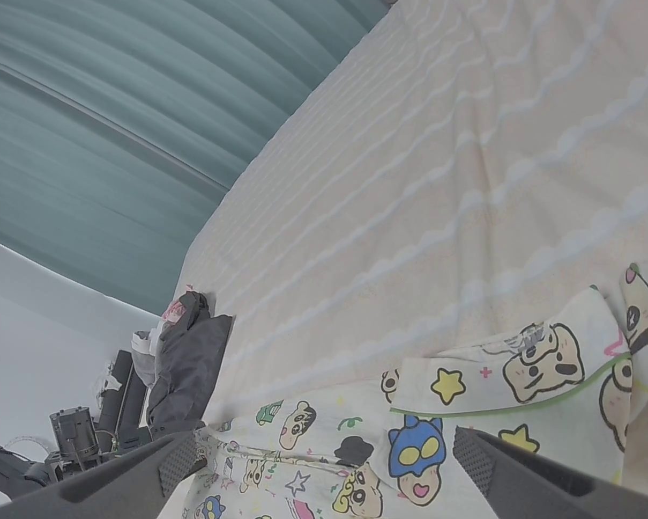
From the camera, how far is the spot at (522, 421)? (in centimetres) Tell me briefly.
The spot at (522, 421) is at a depth of 10.6 centimetres.
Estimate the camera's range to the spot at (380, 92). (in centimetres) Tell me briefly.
The spot at (380, 92) is at a depth of 51.8 centimetres.
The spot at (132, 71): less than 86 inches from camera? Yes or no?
Yes.
